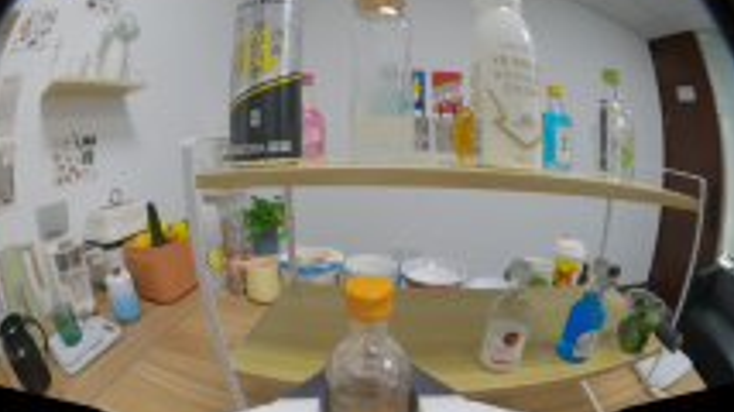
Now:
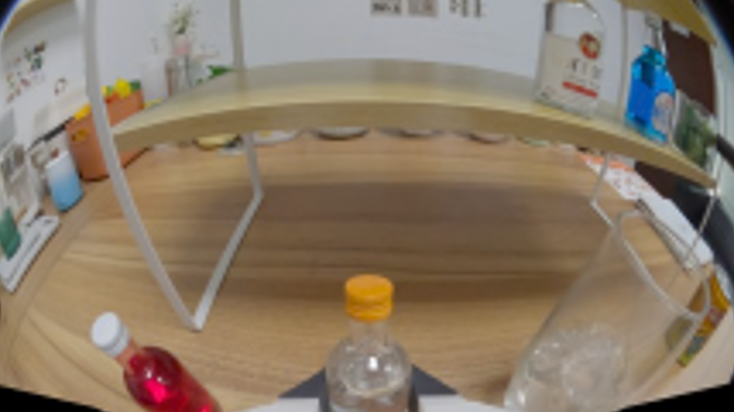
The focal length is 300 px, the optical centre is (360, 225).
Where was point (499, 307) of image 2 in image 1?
out of view
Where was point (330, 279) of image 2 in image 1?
out of view
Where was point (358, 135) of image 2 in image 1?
hidden
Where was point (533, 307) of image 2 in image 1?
out of view
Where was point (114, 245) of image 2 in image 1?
[186, 379]
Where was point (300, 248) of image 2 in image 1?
hidden
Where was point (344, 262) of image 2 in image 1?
out of view
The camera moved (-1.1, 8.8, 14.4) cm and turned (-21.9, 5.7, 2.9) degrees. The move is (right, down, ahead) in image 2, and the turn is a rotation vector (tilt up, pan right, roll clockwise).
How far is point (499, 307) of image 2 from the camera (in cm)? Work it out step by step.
Match in image 1: out of view, so can't triangulate
Estimated depth: about 21.8 cm
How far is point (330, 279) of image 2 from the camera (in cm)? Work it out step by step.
Match in image 1: out of view, so can't triangulate
Estimated depth: about 24.8 cm
